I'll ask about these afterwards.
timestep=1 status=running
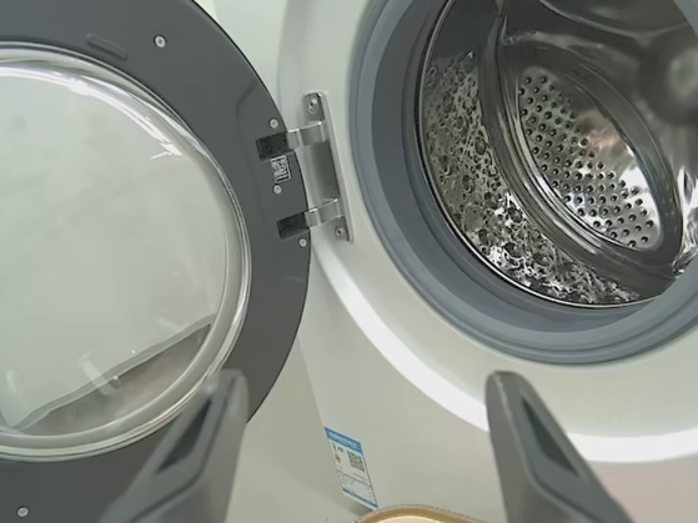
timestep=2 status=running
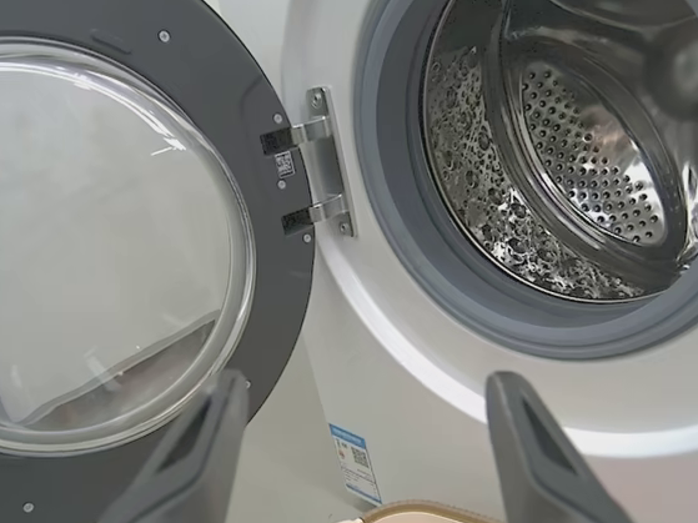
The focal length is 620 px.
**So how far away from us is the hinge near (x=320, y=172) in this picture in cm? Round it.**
approximately 59 cm

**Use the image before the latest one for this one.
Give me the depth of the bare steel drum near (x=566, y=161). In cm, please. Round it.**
approximately 50 cm

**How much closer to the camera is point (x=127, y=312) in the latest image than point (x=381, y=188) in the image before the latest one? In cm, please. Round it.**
11 cm

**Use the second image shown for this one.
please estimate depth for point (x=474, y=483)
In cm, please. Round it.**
approximately 57 cm

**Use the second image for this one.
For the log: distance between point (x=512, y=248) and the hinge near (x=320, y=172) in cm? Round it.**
approximately 19 cm

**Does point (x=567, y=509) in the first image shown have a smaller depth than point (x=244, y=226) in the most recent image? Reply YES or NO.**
YES

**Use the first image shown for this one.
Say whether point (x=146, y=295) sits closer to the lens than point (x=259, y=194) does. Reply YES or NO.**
YES

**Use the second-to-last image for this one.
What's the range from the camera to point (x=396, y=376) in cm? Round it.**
approximately 59 cm

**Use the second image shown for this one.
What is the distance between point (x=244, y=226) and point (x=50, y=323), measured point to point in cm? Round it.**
approximately 17 cm

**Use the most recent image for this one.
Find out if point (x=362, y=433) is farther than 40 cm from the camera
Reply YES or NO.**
YES

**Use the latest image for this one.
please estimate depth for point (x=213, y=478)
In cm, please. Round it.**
approximately 8 cm

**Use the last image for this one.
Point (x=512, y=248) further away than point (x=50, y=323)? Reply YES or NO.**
YES

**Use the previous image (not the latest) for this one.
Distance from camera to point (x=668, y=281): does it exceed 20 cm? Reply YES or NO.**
YES

